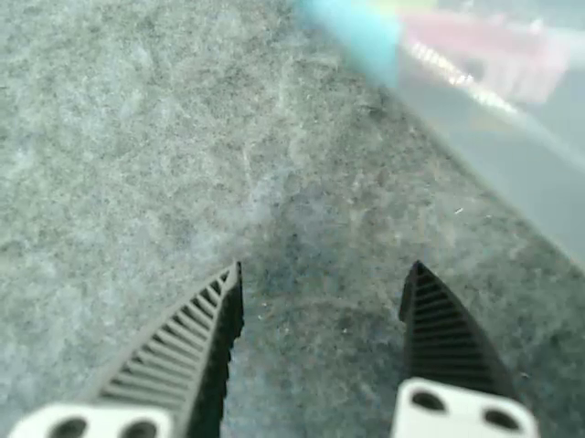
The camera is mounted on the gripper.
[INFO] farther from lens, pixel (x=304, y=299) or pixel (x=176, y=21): Pixel (x=176, y=21).
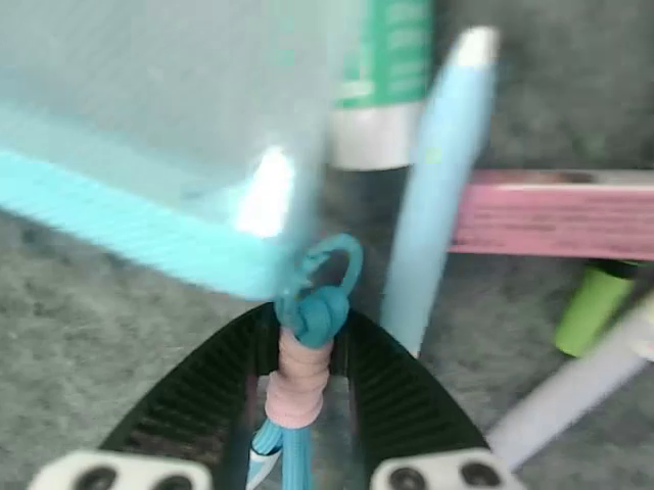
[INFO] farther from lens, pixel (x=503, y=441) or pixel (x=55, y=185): Pixel (x=503, y=441).
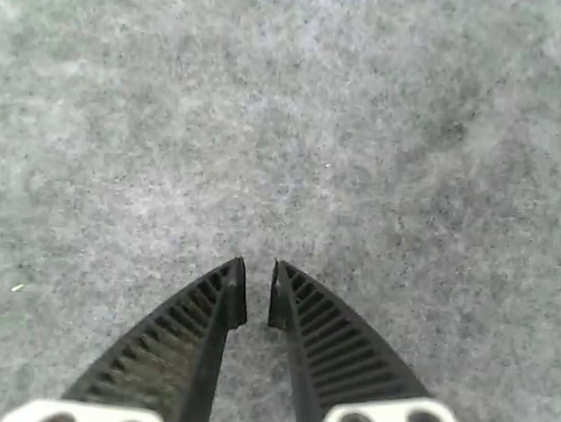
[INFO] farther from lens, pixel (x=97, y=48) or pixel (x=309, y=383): Pixel (x=97, y=48).
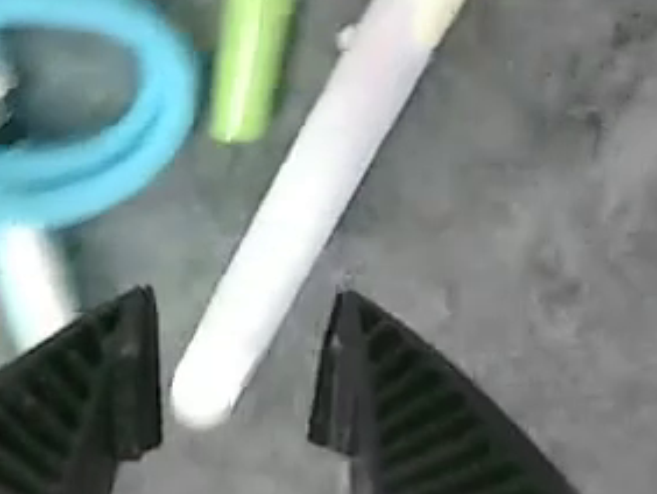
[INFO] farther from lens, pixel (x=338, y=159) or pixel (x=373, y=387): Pixel (x=338, y=159).
